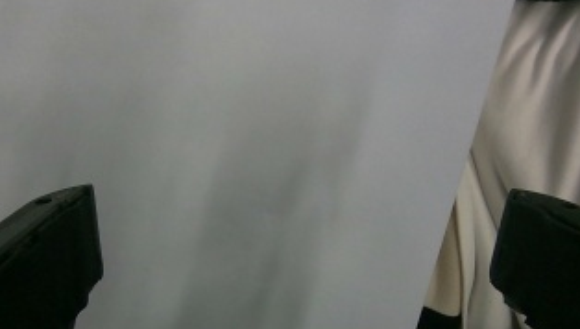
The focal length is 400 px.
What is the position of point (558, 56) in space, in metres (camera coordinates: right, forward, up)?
(0.131, 0.210, 0.053)

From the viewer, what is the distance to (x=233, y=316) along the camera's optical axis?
6.19 inches

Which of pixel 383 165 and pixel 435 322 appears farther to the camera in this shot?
pixel 435 322

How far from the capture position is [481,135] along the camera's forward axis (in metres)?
0.22

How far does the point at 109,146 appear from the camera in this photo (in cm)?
14.5

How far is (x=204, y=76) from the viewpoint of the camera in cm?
15.2

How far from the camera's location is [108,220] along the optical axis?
0.478 feet

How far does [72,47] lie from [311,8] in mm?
91

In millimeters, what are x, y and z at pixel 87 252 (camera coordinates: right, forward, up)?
(-43, 80, -18)

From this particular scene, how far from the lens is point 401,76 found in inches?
6.68

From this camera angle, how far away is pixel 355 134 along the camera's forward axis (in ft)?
0.55

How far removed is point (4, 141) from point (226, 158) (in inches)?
3.17

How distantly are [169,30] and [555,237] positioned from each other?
134 mm

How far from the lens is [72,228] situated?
2.97 inches

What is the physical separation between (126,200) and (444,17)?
147 millimetres

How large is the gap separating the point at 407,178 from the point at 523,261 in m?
0.09

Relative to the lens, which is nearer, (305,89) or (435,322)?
(305,89)

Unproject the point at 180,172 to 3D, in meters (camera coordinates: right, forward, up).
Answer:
(-0.042, 0.151, -0.003)

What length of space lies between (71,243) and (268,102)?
0.322 feet

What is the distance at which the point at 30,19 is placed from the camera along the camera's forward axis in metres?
0.14

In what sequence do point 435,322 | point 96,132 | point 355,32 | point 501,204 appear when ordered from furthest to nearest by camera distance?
point 435,322
point 501,204
point 355,32
point 96,132

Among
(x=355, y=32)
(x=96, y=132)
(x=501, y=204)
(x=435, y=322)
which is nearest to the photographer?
(x=96, y=132)

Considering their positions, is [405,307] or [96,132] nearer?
[96,132]
